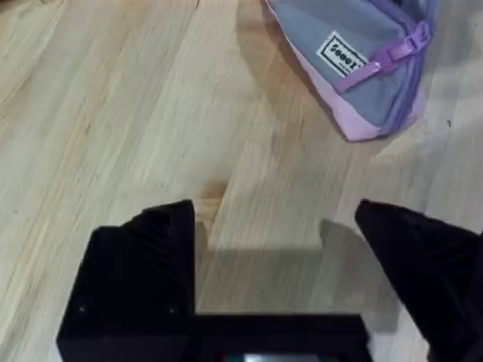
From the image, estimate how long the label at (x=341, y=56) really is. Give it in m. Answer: 0.032
